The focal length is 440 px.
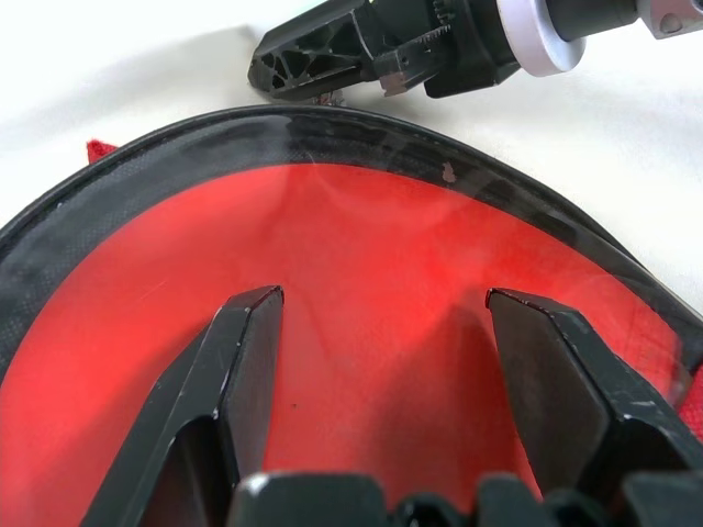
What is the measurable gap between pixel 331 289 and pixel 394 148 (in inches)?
2.02

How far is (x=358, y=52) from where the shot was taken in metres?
0.134

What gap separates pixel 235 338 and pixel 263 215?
58 millimetres

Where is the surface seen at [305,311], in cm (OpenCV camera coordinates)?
(-1.1, 1.1, 10.9)

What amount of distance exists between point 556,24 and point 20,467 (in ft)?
0.537

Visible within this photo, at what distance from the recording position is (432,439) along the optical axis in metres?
0.095

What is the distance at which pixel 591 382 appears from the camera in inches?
2.54

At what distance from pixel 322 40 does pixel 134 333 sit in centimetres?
10.3

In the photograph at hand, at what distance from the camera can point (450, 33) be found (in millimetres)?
130

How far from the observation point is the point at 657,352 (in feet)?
0.361

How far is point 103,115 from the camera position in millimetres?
148

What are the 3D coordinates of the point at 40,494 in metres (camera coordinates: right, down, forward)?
(-0.059, 0.044, 0.082)

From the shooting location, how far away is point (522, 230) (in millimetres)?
130

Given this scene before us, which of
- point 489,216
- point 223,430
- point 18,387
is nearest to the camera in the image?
point 223,430

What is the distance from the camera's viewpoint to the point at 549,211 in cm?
13.2

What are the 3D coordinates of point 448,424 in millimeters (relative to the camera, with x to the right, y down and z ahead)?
(22, 36, 97)

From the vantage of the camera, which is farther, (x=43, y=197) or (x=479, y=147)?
(x=479, y=147)

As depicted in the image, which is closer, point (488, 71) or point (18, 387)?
point (18, 387)

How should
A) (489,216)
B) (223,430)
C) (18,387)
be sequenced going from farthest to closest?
(489,216) > (18,387) > (223,430)

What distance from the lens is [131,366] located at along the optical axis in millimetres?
97

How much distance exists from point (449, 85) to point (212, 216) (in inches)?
3.63

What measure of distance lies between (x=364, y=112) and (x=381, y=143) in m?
0.011

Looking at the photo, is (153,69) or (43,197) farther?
(153,69)
